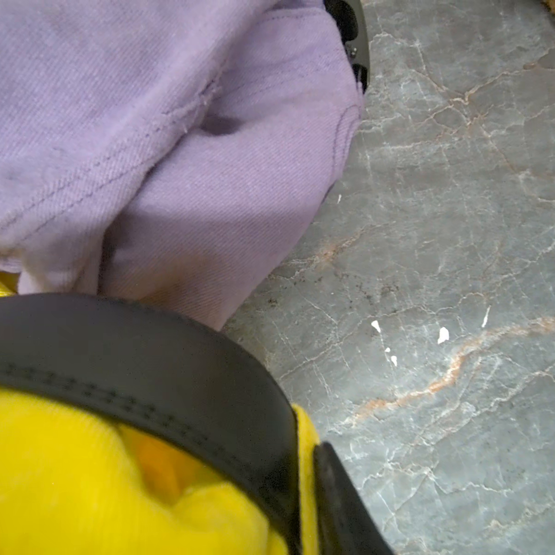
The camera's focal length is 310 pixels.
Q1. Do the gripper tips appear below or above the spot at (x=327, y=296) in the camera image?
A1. below

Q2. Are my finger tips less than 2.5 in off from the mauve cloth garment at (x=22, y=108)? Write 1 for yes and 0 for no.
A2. 0

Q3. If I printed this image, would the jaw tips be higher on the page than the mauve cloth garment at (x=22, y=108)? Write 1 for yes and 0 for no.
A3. 0

